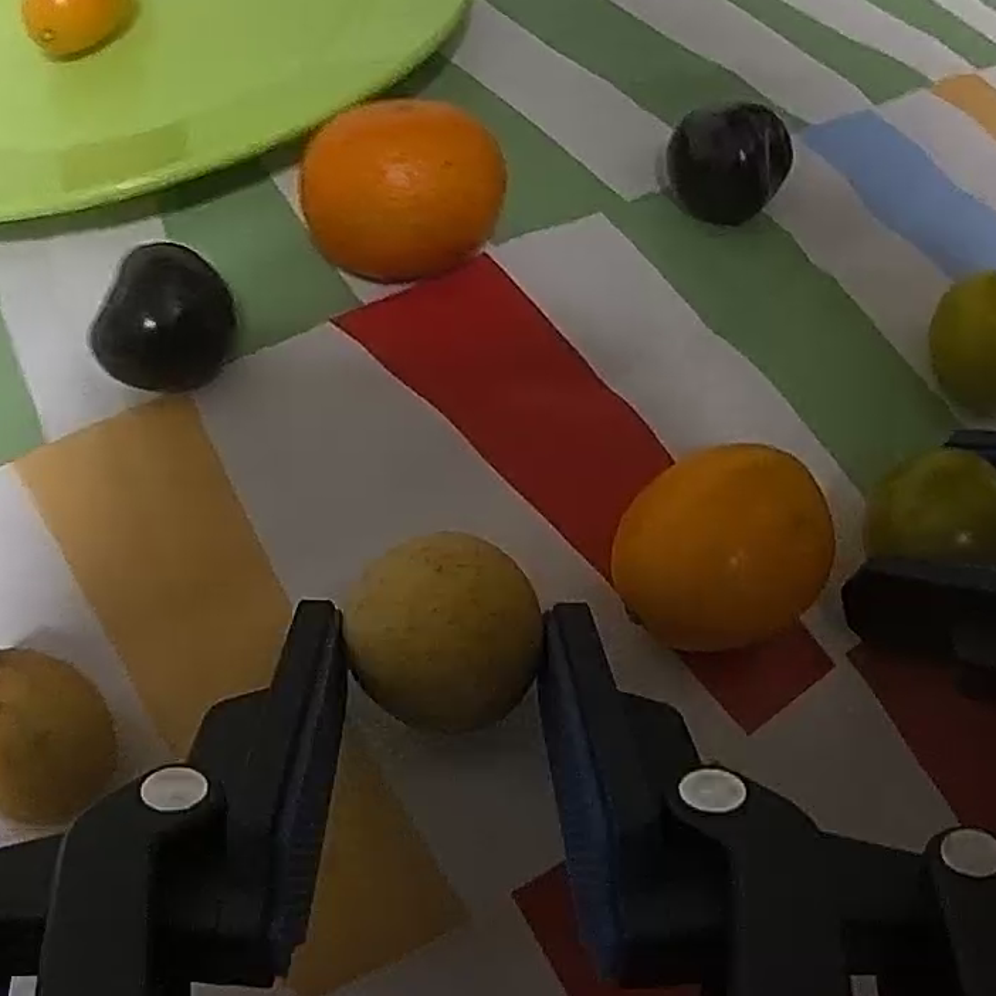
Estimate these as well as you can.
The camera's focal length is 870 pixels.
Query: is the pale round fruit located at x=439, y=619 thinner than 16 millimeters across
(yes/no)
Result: No
